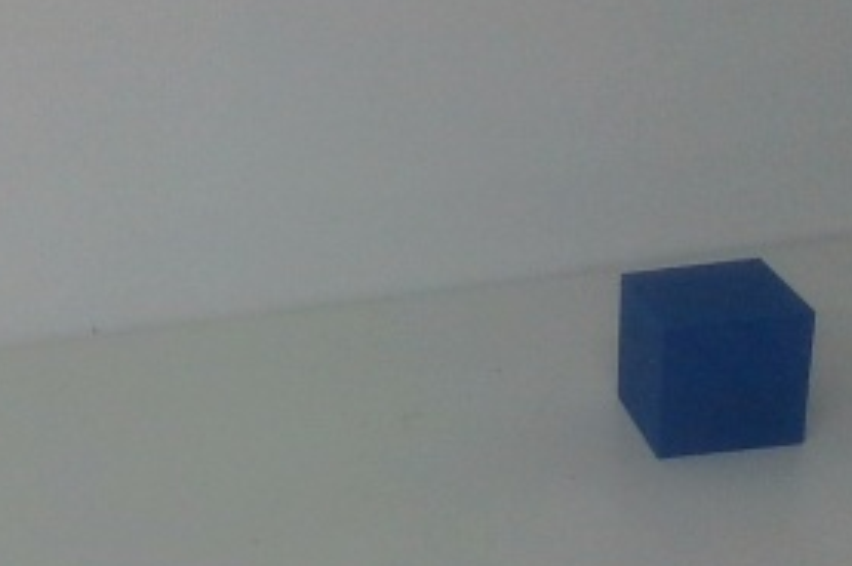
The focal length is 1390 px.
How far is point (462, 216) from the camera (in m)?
0.643
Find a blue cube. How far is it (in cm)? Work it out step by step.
Location: (712, 318)
Endpoints: (620, 367), (809, 347)
Size in pixels = √((809 - 620)² + (367 - 347)²) = 190 px
Real size ≈ 6.6 cm
Depth = focal length × real size / size in pixels = 1390 × 6.6 / 190 = 48.3 cm
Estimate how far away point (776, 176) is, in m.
0.640
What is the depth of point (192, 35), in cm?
60.0
